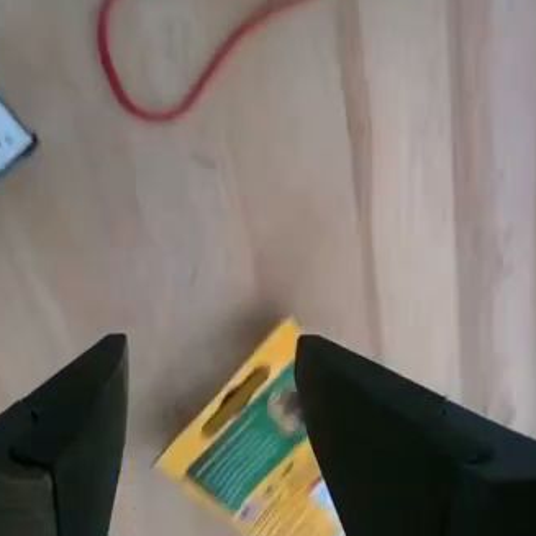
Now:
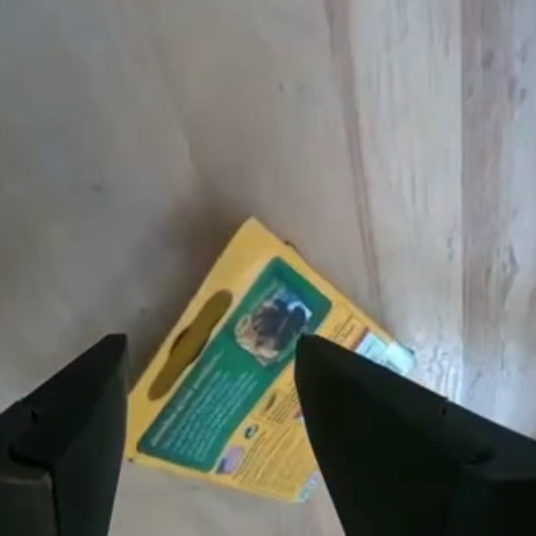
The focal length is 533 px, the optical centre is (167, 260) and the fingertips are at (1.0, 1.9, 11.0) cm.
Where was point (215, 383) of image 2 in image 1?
[249, 437]
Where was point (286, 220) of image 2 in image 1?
[315, 323]
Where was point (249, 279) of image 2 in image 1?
[283, 363]
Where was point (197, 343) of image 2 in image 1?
[239, 404]
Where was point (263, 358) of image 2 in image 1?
[285, 430]
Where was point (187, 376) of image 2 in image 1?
[230, 425]
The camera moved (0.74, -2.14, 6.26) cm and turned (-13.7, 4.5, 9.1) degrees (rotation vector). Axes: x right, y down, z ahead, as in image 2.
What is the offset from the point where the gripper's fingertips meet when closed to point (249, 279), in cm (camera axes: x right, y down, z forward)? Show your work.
Match in image 1: (283, 363)
Lens distortion: small
With the camera's turn undone = (283, 363) rotated by (13.7, -4.5, -9.1) degrees = (243, 218)
Shift in y = 218 - 279 = -61 px
Pixels from centre = 218 - 260 = -42 px
Depth = (focal length × move down - pixels from centre × move ahead) / shift = (533 × (-2.14) - (-42) × 6.26) / (-61) = (-1140.62 - (-262.92)) / (-61) = -877.7 / (-61) = 14.4 cm
Right of the camera = (x - centre x) × depth / focal length = (249 - 167) × 14.4 / 533 = 2.2 cm
Down from the camera = (y - centre y) × depth / focal length = (279 - 260) × 14.4 / 533 = 0.5 cm
From the fingertips = (right, down, depth) - fingertips = (2.2, 0.5, 14.4) - (1.0, 1.9, 11.0) = (1.2, -1.4, 3.4) cm
Would the fingertips close on that exact spot? no
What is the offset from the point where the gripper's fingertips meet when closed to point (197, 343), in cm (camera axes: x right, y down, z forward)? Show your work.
Match in image 1: (239, 404)
Lens distortion: small
With the camera's turn undone = (239, 404) rotated by (13.7, -4.5, -9.1) degrees = (206, 264)
Shift in y = 264 - 343 = -79 px
Pixels from centre = 264 - 260 = 4 px
Depth = (focal length × move down - pixels from centre × move ahead) / shift = (533 × (-2.14) - 4 × 6.26) / (-79) = (-1140.62 - 25.04) / (-79) = -1165.66 / (-79) = 14.8 cm
Right of the camera = (x - centre x) × depth / focal length = (197 - 167) × 14.8 / 533 = 0.8 cm
Down from the camera = (y - centre y) × depth / focal length = (343 - 260) × 14.8 / 533 = 2.3 cm
From the fingertips = (right, down, depth) - fingertips = (0.8, 2.3, 14.8) - (1.0, 1.9, 11.0) = (-0.2, 0.4, 3.8) cm
Would the fingertips close on that exact spot? no
